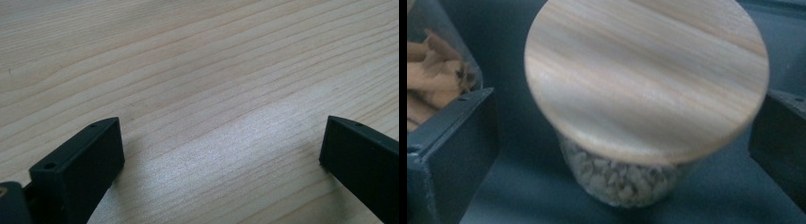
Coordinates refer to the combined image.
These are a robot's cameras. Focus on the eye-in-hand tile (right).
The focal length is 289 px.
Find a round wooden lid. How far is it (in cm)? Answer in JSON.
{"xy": [646, 61], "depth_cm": 7.6}
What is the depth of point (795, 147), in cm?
7.7
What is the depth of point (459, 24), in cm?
19.9
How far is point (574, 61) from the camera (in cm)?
7.6
